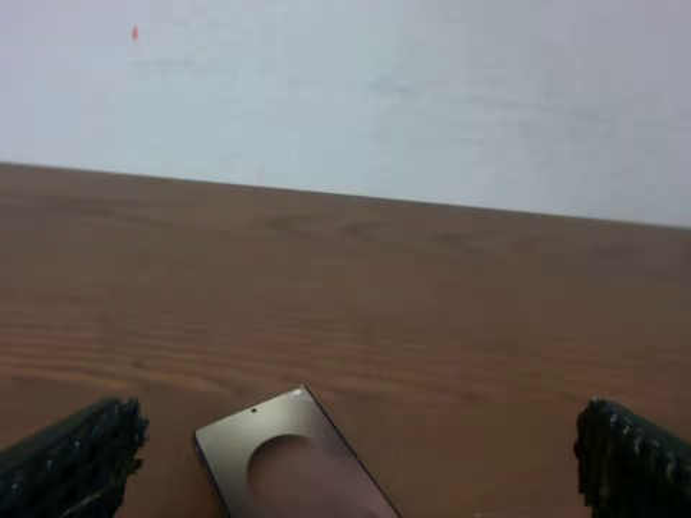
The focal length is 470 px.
real distance point (628, 384) to point (344, 351) = 23 cm
point (399, 392)-to-point (547, 279) depth gap = 15 cm
3D dist point (245, 197) to point (547, 279) = 36 cm
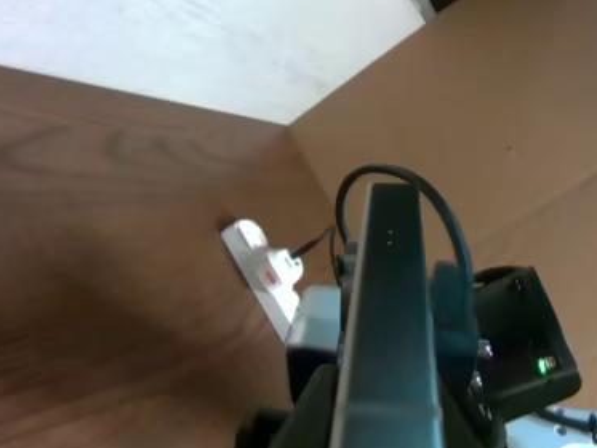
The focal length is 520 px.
real distance point (133, 146) to point (421, 319) = 61 cm
point (165, 114)-to-point (517, 80) depth gap = 13 cm
3D dist point (253, 60) to point (517, 80) = 46 cm
